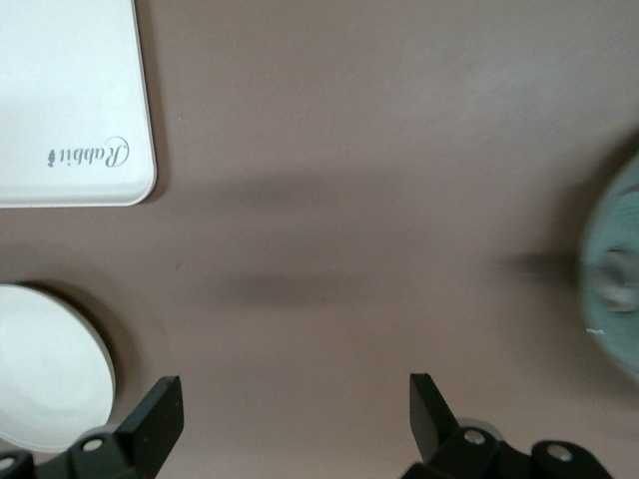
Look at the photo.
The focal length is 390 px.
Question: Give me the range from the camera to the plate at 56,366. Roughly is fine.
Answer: About 43 centimeters

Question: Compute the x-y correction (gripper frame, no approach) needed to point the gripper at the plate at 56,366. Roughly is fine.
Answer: Left: 28 centimeters / down: 11 centimeters

